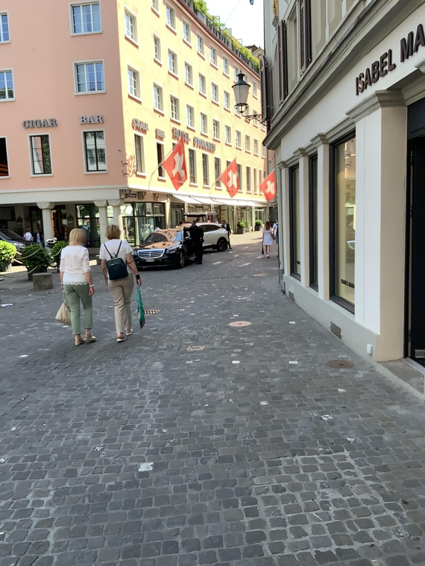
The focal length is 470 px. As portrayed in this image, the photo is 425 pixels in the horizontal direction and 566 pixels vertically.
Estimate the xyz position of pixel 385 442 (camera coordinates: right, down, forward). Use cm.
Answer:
(116, 109, 320)

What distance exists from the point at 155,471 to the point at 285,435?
97cm

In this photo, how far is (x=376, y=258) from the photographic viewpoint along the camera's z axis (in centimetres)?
474

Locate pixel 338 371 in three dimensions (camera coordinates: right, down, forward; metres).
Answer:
(1.24, 0.89, 4.68)

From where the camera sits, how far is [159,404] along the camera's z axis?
4.15 metres

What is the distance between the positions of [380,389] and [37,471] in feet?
9.27

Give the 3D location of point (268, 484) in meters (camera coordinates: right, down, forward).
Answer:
(0.32, 1.20, 2.80)

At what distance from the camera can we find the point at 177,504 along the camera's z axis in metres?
2.67

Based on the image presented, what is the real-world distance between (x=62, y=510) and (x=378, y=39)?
14.8 ft

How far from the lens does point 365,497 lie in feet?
8.57

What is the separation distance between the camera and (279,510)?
8.36 ft

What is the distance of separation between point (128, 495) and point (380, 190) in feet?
11.5

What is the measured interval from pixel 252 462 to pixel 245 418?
0.69m

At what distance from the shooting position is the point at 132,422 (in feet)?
12.5

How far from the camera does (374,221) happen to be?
15.6ft

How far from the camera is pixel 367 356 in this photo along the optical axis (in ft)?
16.4

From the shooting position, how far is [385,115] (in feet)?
14.6
